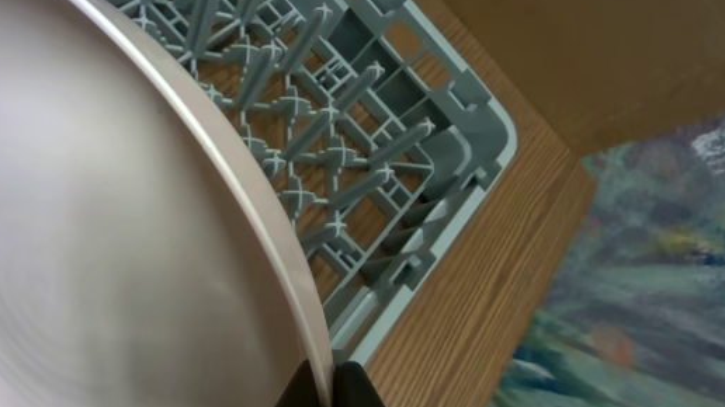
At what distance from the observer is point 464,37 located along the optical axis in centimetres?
50.3

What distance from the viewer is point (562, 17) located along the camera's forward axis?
0.446 meters

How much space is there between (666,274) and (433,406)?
1.264 feet

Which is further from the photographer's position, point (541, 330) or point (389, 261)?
point (541, 330)

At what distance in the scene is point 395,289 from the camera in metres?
0.275

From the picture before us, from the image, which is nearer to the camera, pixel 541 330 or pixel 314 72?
pixel 314 72

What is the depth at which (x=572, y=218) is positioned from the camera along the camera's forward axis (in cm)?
51.1

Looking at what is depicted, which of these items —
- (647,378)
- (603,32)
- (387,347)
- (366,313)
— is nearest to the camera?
(366,313)

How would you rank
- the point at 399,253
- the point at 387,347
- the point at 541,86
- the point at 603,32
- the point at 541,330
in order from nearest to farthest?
the point at 399,253 < the point at 387,347 < the point at 603,32 < the point at 541,86 < the point at 541,330

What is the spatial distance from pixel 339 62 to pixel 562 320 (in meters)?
0.597

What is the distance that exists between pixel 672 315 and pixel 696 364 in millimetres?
98

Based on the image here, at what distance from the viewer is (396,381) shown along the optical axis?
1.191 feet

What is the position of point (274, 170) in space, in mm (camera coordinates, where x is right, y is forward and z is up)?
(-65, 334, 24)

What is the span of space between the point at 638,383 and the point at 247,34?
78.4 cm

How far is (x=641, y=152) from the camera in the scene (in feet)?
1.641

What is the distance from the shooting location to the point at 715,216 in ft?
1.636

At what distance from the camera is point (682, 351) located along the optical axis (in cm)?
64.9

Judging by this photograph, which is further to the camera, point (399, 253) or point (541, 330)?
point (541, 330)

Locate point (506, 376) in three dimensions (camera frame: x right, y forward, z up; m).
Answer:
(0.309, 0.996, -0.376)

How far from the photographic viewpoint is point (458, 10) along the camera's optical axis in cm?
50.0

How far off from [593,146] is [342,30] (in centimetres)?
31.4

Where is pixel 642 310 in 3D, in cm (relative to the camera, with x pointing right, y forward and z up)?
(38.2, 64.5, -14.8)

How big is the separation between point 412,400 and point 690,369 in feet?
1.705
